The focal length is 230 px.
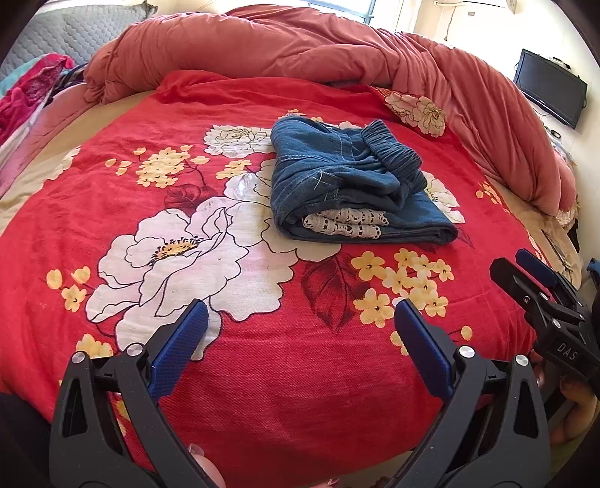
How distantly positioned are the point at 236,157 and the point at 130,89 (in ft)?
1.958

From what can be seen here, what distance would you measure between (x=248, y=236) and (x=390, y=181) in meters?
0.119

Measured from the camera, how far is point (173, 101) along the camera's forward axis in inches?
15.16

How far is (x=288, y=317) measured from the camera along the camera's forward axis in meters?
0.126

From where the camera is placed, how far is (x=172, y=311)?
114mm

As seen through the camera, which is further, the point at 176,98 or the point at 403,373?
the point at 176,98

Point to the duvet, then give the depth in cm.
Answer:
(300, 49), 44.1 cm

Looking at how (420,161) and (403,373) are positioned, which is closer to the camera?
(403,373)

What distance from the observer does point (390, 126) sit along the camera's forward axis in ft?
1.485

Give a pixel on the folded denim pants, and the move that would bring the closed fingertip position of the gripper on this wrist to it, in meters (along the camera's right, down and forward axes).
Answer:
[353, 184], offset (0.039, -0.075, 0.032)

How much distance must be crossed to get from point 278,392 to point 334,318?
5.4 cm

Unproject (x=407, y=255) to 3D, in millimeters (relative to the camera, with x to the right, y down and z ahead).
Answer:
(93, 14, 184)

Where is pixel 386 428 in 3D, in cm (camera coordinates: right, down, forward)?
(4.8, 10.5, 8.9)

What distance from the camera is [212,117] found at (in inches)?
13.30

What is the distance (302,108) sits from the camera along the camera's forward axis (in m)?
0.432

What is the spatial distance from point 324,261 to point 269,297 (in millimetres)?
51

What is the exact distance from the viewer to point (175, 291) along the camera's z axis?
0.124 m

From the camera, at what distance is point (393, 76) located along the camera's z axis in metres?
0.459

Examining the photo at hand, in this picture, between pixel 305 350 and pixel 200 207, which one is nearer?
pixel 305 350
